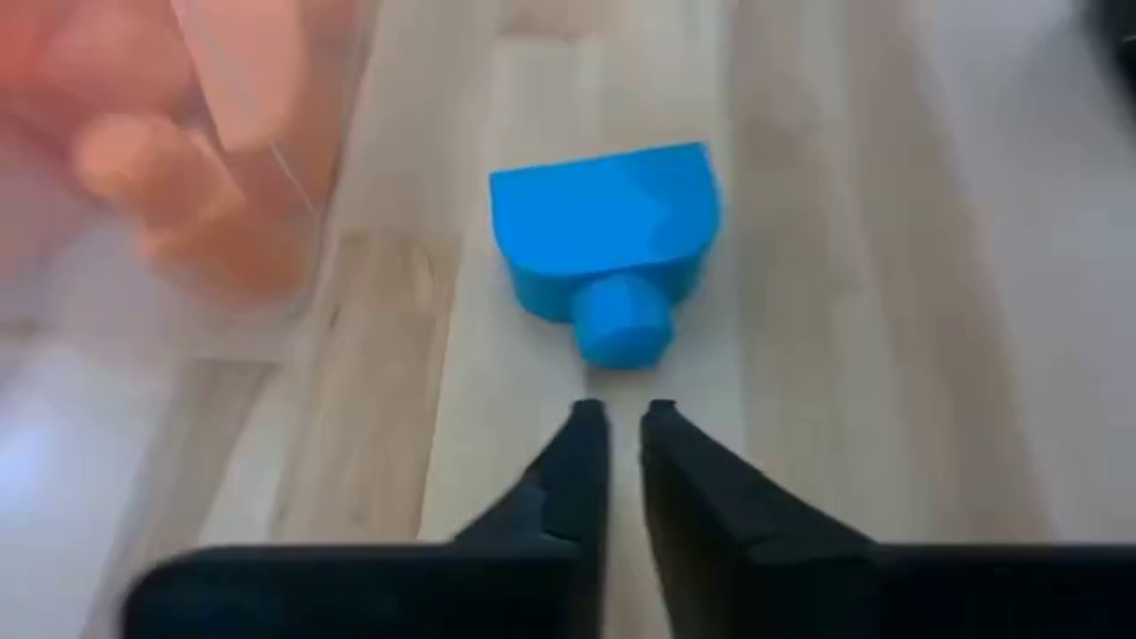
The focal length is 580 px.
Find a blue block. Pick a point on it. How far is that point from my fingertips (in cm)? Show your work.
Where the fingertips would meet: at (626, 425), depth ≈ 11.0 cm
Blue block: at (606, 220), depth ≈ 15.9 cm
Ahead = object depth - fingertip depth = 15.9 - 11.0 = 4.9 cm
Right of the fingertips ≈ -0.1 cm
Down from the fingertips ≈ -4.8 cm
Distance = sqrt(ahead^2 + right^2 + down^2) = sqrt(4.9^2 + (-0.1)^2 + (-4.8)^2) = 6.9 cm
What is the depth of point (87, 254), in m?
0.20
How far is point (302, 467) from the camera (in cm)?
16.7
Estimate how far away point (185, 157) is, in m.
0.15
